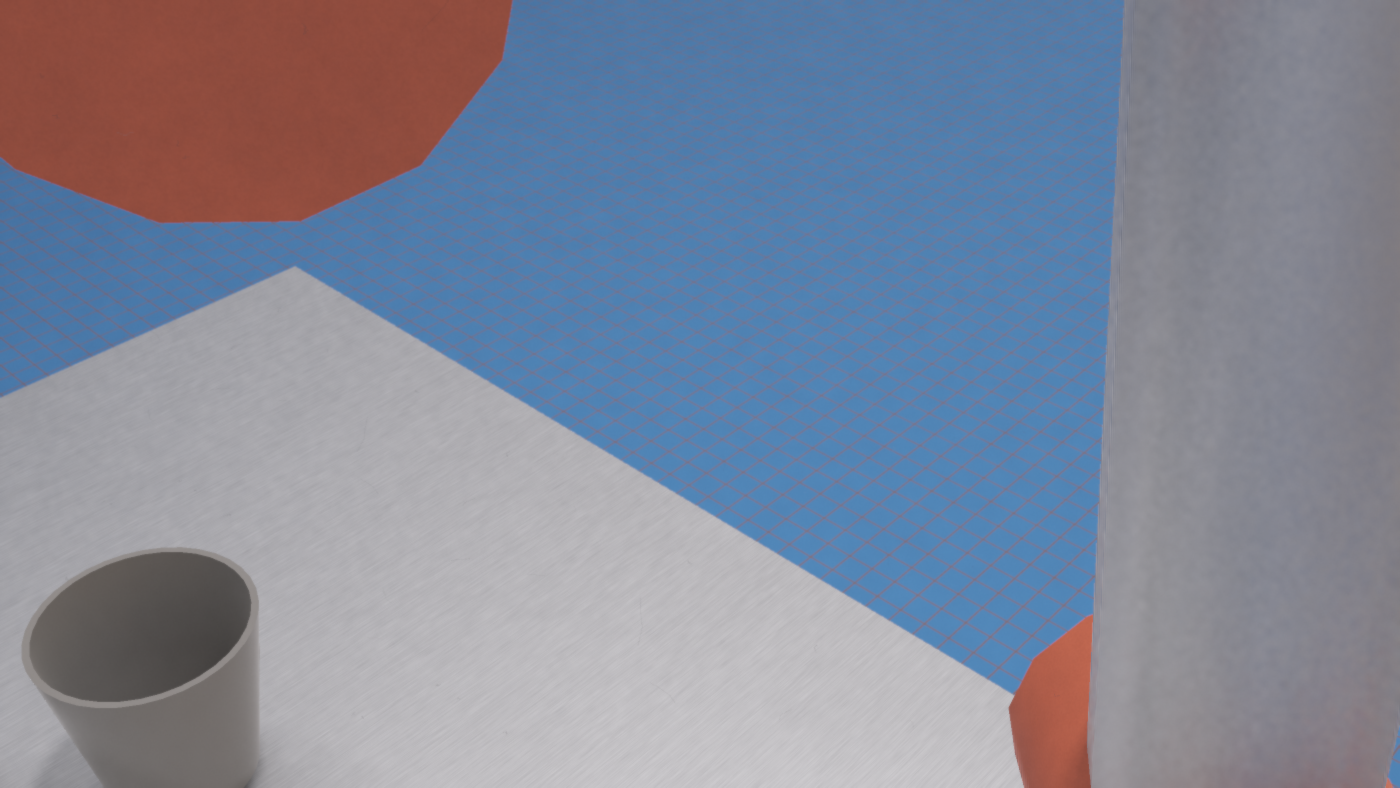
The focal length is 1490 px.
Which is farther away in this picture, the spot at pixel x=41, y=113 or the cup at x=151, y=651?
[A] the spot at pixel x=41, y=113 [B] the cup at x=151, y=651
[B] the cup at x=151, y=651
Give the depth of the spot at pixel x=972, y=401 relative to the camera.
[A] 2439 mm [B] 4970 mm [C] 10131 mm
[A] 2439 mm
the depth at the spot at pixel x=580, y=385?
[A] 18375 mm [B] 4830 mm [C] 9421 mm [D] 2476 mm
[D] 2476 mm
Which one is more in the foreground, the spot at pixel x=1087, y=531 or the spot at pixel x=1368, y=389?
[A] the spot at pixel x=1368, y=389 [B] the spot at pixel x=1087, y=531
[A] the spot at pixel x=1368, y=389
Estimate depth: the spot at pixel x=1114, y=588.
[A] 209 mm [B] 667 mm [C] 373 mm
[C] 373 mm
